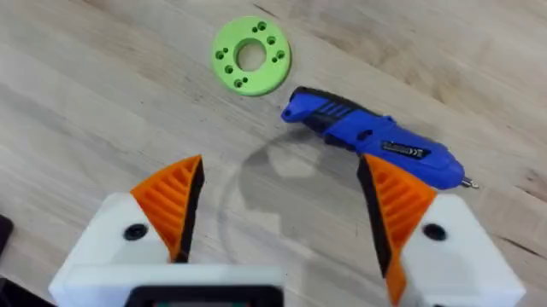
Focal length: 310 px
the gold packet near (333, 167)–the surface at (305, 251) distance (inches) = Not in the image
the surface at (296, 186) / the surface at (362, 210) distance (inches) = 3
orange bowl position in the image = Not found
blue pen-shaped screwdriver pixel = (372, 147)
